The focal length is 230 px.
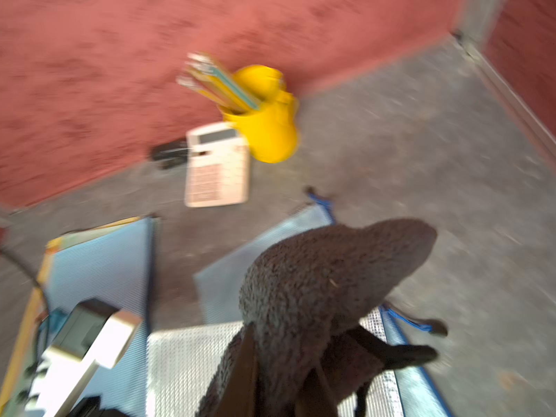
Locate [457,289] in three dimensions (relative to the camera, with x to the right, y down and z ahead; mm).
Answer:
(212, 89, 278)

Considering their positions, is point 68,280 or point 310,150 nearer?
point 310,150

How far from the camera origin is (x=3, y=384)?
448mm

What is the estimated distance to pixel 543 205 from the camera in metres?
0.281

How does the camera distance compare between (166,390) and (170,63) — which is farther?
(170,63)

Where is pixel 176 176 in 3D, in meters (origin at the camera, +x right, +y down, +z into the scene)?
(-0.223, -0.065, 0.508)

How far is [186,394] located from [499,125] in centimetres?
56.7

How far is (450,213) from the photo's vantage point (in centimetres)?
31.0

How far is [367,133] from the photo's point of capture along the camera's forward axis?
39.5 centimetres

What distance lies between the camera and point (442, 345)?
0.264m

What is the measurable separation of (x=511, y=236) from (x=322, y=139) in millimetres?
283

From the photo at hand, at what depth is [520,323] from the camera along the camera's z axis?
250 mm

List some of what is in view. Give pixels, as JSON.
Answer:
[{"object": "dark grey cloth", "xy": [325, 289]}]

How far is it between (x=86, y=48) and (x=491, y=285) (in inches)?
24.98

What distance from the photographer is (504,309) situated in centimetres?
25.9

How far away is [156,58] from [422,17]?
1.496ft

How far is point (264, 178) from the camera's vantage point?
430 mm

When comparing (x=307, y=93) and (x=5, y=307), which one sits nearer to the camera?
(x=307, y=93)
